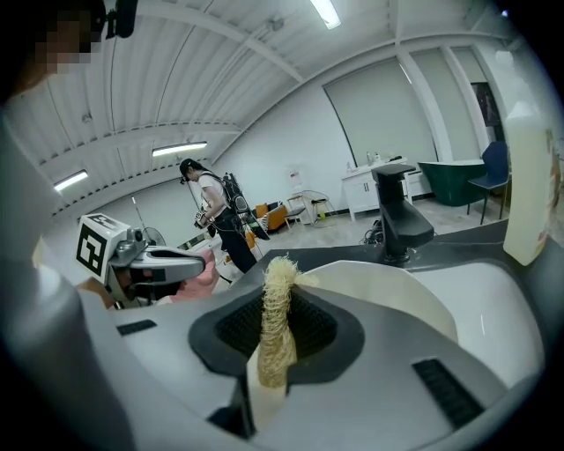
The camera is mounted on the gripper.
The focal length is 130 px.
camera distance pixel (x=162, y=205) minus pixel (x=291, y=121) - 0.69 metres
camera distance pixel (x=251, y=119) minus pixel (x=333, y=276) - 2.56 metres
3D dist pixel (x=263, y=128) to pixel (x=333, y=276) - 3.63 metres
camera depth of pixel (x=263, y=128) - 2.92 metres
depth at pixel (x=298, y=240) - 2.39 metres
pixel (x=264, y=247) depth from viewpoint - 2.71 metres
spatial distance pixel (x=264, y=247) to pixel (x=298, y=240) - 0.75 metres
